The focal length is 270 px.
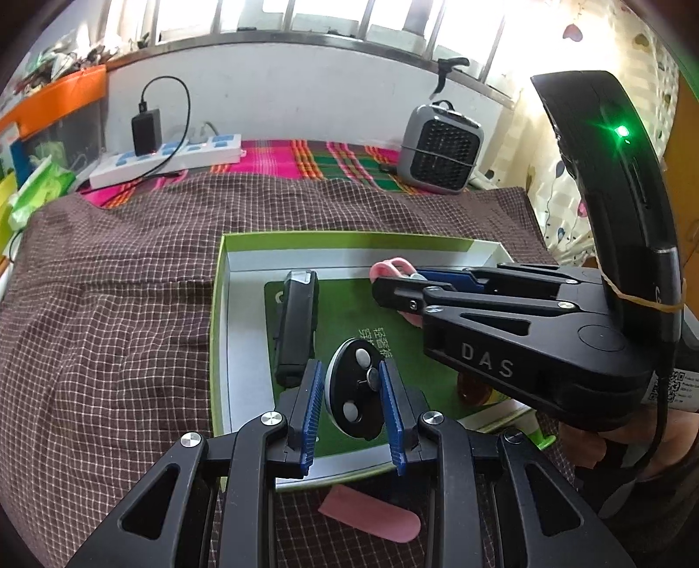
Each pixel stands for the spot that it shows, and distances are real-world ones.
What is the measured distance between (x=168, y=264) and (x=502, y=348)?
213 mm

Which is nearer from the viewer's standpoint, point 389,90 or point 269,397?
point 269,397

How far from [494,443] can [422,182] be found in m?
0.366

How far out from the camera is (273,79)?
0.360m

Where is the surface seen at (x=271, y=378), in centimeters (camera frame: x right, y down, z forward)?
(-4.3, 4.5, 14.0)

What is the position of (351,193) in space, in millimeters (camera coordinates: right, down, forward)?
(4, -110, 272)

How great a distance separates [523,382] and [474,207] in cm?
33.8

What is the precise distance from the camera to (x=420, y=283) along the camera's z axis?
131 mm

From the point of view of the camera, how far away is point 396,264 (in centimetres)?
16.2

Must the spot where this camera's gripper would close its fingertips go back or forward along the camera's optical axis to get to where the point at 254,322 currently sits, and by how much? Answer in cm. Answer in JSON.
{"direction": "forward", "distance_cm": 2.9}

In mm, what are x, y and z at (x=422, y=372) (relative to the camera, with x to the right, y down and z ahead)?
(47, 49, 164)

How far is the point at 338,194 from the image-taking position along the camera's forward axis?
0.273m

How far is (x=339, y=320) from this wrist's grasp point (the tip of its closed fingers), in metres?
0.049

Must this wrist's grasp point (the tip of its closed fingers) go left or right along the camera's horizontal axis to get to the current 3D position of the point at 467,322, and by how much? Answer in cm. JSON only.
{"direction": "right", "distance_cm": 4.1}

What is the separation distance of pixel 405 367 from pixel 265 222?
6.71 inches

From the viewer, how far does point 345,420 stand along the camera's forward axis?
0.103m

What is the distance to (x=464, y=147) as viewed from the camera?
0.315m

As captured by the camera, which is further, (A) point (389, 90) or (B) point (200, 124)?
(A) point (389, 90)

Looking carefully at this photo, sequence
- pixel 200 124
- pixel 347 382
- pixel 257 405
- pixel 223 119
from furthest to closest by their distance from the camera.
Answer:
pixel 223 119, pixel 200 124, pixel 257 405, pixel 347 382

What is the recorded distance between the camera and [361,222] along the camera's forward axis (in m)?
0.248

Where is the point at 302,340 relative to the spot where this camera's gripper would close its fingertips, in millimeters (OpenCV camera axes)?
(-23, -13, 2)

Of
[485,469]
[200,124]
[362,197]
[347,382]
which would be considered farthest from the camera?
[200,124]

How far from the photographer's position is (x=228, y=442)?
0.068m

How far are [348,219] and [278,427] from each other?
20.9 centimetres

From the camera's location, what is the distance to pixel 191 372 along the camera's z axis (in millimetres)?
130

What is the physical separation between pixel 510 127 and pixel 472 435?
644 millimetres

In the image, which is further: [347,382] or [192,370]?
[192,370]
